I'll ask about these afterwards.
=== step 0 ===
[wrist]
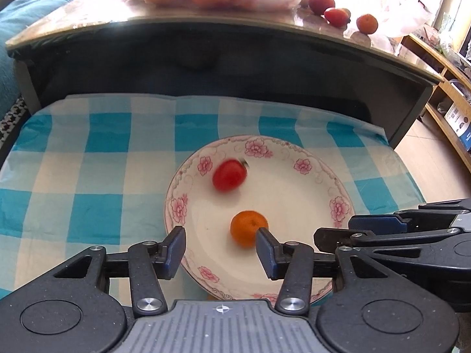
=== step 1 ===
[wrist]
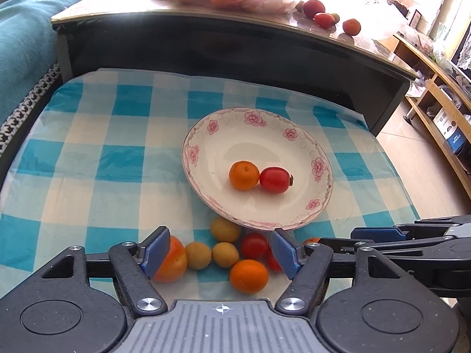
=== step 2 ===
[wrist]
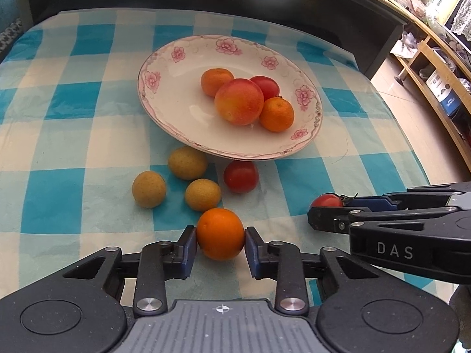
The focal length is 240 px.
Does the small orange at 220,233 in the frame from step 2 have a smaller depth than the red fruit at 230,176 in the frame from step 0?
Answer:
yes
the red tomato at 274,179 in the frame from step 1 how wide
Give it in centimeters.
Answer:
3.3 centimeters
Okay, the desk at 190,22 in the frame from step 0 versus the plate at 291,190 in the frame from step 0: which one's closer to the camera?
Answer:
the desk
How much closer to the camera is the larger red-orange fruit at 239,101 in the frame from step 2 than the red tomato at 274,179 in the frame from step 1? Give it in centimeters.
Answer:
6.9 centimeters
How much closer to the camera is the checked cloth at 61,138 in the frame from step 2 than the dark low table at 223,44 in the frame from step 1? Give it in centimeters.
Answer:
12.6 centimeters
